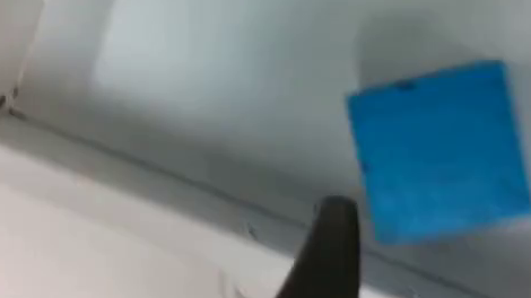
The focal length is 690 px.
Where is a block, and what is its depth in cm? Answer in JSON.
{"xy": [442, 149], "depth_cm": 21.2}
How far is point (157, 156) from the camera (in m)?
0.28
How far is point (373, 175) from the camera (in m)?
0.22
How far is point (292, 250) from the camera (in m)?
0.23
